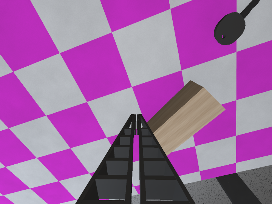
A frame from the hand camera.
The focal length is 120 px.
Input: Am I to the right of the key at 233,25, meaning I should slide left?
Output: No
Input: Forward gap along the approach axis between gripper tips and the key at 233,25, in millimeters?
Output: 21 mm
